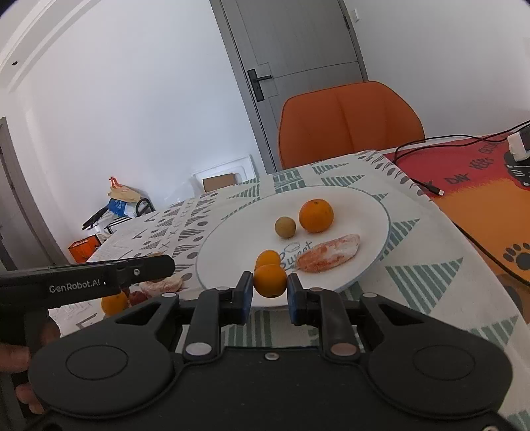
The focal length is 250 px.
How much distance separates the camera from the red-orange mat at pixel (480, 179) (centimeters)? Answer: approximately 29 centimeters
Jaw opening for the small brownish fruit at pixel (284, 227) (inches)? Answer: approximately 1 inch
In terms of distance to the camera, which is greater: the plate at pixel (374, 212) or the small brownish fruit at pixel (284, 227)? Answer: the small brownish fruit
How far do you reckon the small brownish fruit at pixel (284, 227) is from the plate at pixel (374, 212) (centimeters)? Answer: approximately 11 centimeters
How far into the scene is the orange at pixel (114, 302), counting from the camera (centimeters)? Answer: approximately 25 centimeters
